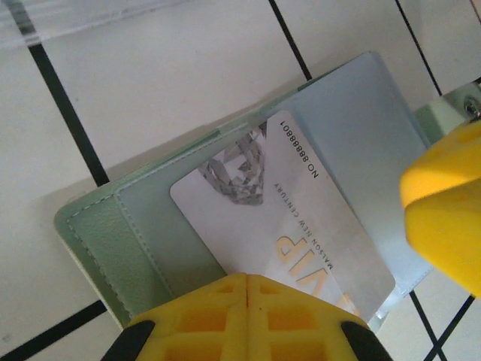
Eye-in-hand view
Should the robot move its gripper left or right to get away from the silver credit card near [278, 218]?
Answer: left
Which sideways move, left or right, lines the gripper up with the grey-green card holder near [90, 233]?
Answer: left
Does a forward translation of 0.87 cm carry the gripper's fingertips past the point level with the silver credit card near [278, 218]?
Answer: no
